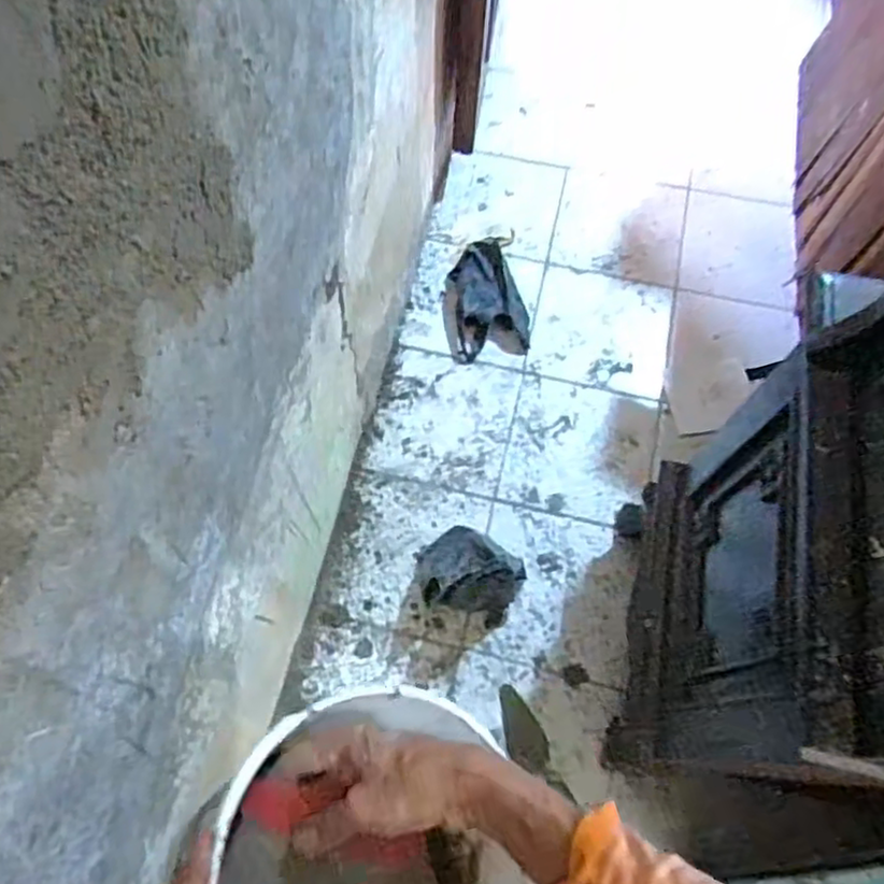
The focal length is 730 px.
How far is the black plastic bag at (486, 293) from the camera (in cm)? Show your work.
Edges: (472, 241), (472, 362)
Real size ≈ 27.7 cm
Size in the image = 362 - 241 = 121 px
Depth = focal length · real size / size in the image = 730 · 27.7 / 121 = 167.1 cm
